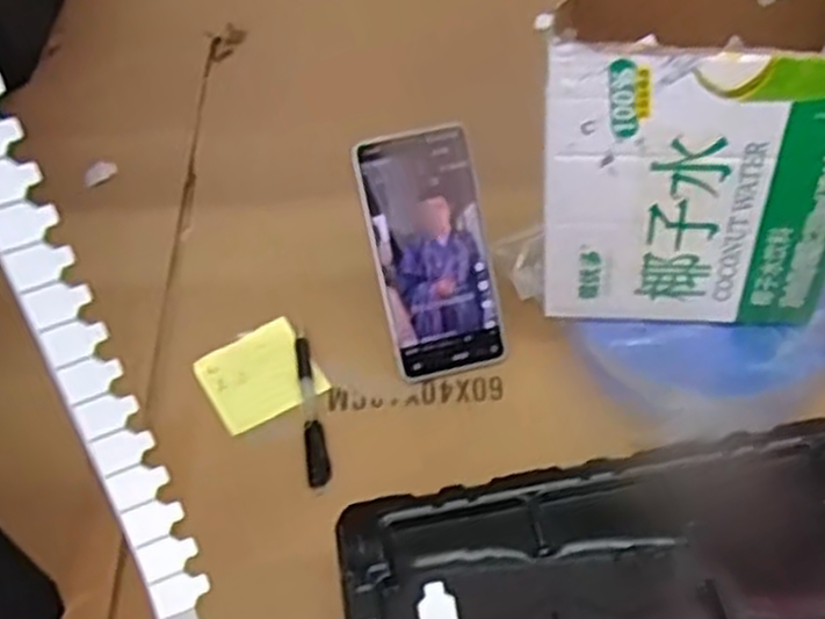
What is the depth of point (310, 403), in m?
0.626
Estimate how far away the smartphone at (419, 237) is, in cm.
62.4
